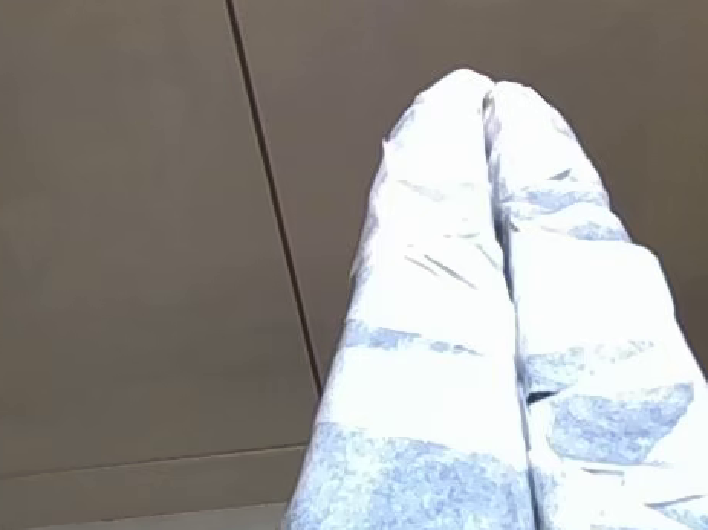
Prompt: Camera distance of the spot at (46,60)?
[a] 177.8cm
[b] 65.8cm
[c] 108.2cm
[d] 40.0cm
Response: [b]

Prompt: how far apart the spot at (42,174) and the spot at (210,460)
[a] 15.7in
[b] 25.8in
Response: [a]

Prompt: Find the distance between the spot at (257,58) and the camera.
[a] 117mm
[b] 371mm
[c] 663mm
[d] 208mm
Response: [c]

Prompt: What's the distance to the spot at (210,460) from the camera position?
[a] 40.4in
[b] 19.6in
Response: [a]

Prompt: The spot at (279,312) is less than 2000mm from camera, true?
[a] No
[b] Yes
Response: [b]

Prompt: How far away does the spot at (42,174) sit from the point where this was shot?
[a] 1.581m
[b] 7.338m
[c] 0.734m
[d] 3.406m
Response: [c]

